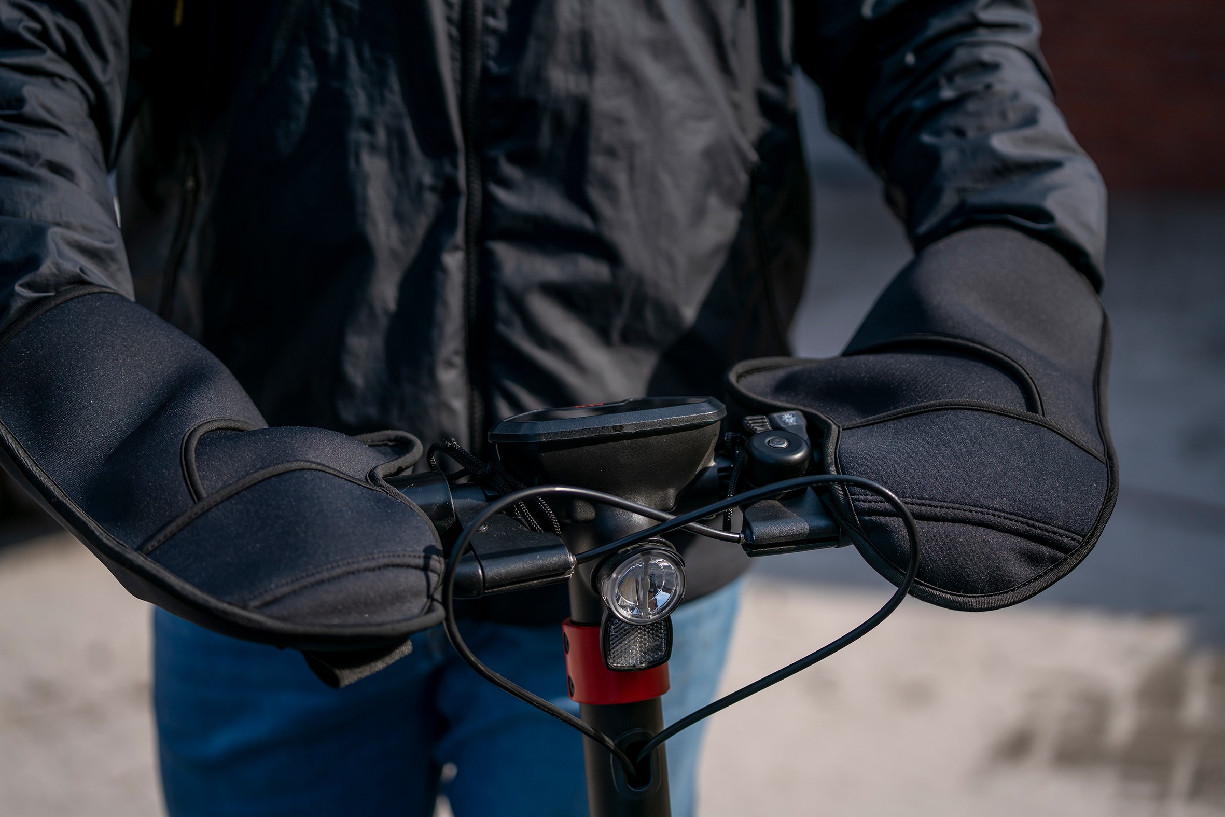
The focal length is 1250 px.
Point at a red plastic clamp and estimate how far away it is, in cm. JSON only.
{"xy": [600, 675], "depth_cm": 66.6}
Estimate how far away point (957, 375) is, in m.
0.692
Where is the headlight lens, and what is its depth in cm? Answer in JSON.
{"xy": [644, 585], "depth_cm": 63.0}
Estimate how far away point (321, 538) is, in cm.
57.3
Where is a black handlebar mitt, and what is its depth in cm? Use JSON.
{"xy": [964, 418], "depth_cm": 66.6}
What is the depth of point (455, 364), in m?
0.847
